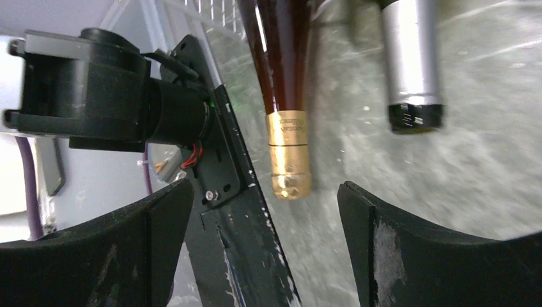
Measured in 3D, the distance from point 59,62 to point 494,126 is 11.1 inches.
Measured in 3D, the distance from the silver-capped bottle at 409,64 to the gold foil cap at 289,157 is 3.7 inches.
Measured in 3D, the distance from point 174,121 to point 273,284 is 6.8 inches.
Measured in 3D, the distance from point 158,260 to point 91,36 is 7.0 inches.
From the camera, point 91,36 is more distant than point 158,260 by 3.6 inches.
